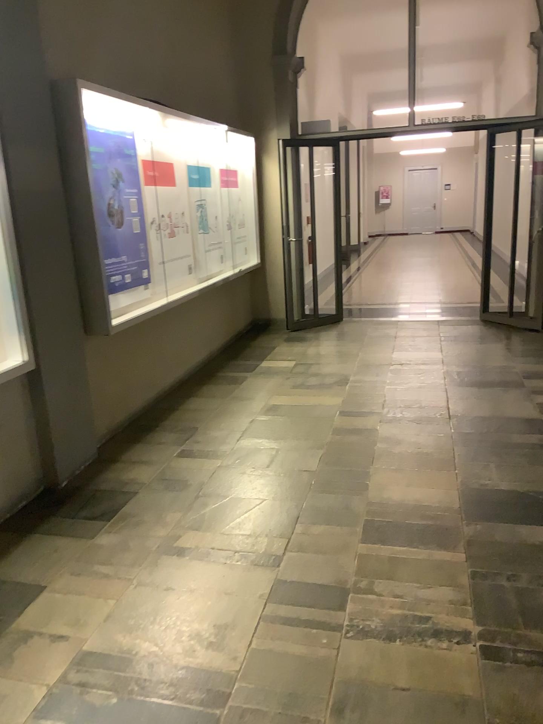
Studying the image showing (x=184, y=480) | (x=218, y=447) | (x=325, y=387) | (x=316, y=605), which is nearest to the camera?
(x=316, y=605)

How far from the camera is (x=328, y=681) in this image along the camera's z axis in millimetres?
1911

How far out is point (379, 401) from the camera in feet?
14.7

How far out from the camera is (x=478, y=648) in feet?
6.65

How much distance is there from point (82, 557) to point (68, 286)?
1488mm

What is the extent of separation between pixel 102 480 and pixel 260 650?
1694 mm

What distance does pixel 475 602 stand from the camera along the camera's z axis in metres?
2.25

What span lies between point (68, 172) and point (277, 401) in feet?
7.17

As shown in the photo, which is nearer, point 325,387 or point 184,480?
point 184,480

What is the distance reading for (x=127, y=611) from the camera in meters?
2.29

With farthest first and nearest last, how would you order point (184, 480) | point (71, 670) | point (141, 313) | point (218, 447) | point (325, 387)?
point (325, 387) → point (141, 313) → point (218, 447) → point (184, 480) → point (71, 670)

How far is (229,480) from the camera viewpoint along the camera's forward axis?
131 inches

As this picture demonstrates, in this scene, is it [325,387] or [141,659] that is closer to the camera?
[141,659]

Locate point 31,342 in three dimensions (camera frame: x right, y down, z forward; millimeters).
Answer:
(-1206, -60, 3031)

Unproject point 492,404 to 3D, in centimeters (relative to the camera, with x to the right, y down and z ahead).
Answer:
(159, 36, 431)

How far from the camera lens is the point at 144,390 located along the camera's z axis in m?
4.57

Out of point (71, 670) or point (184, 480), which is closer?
point (71, 670)

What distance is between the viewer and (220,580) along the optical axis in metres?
2.45

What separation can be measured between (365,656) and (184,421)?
254 cm

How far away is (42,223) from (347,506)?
2129 millimetres

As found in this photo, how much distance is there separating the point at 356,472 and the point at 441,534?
73cm

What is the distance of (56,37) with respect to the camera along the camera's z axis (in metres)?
3.38

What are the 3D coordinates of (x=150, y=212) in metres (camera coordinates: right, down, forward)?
(-0.91, -1.07, 4.52)
